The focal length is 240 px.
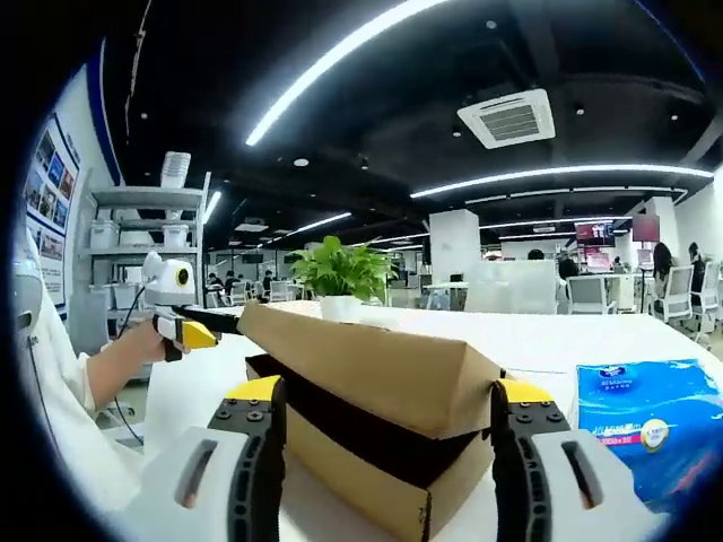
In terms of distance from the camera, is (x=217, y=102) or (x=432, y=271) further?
(x=432, y=271)

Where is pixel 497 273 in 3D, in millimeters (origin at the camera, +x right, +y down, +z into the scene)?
(586, -4, 1085)

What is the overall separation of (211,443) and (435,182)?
4239 millimetres

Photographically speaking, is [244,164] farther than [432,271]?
No

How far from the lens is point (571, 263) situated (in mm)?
2144

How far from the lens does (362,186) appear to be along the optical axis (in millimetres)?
4058

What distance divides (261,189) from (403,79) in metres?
2.984

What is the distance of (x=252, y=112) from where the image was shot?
181.9 centimetres

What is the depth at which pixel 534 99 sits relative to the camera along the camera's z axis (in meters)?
1.387

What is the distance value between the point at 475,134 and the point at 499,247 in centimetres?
361.3

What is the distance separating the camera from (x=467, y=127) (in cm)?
226.8

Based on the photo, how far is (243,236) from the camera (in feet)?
16.643

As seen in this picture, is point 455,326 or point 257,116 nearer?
point 455,326

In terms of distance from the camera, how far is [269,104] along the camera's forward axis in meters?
1.763

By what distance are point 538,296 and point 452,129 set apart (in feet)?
7.714

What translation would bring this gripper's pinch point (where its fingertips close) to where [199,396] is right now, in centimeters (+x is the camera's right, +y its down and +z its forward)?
(-32.1, 15.5, 15.0)

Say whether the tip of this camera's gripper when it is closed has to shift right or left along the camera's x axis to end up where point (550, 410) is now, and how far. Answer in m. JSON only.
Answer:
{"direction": "right", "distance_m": 0.053}

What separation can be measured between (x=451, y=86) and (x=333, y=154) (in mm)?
1870

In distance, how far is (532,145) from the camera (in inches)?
91.58

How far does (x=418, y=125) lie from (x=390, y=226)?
10.646ft

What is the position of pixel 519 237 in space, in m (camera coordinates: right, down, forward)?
(3.318, -0.884, 4.941)

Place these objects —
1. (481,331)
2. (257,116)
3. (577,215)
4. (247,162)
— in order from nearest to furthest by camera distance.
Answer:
(481,331) < (257,116) < (247,162) < (577,215)

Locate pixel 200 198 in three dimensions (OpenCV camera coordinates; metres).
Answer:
(-1.686, -0.719, 1.674)

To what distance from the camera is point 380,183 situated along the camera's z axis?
12.977 feet

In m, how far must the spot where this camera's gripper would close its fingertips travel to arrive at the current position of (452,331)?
0.671

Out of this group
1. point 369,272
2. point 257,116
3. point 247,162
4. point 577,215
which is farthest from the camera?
point 577,215

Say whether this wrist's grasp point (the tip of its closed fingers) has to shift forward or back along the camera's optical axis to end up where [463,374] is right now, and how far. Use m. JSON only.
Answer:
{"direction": "back", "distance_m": 0.046}
